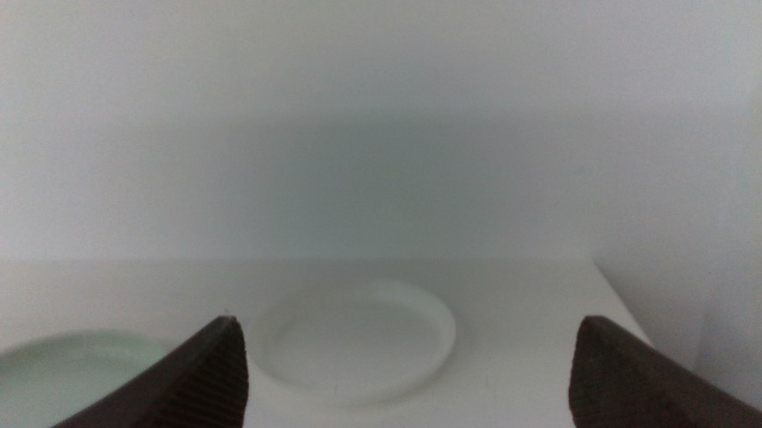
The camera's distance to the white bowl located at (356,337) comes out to 0.50 m.
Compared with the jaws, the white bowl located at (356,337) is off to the left.
